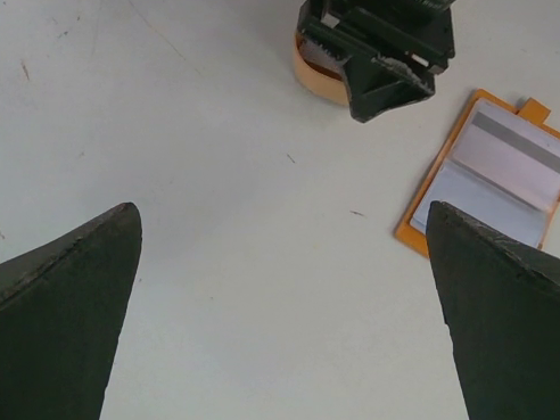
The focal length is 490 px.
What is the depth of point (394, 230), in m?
0.393
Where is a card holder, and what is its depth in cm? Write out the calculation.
Location: (495, 169)
Endpoints: (433, 162), (549, 226)
Span in pixels = √((549 - 433)² + (226 - 162)²) = 132 px
Real span ≈ 10.4 cm
Depth = focal length × real span / span in pixels = 490 × 10.4 / 132 = 38.6 cm
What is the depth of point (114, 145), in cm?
41.2
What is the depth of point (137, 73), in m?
0.436
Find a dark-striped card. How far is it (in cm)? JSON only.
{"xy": [511, 142], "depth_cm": 40.9}
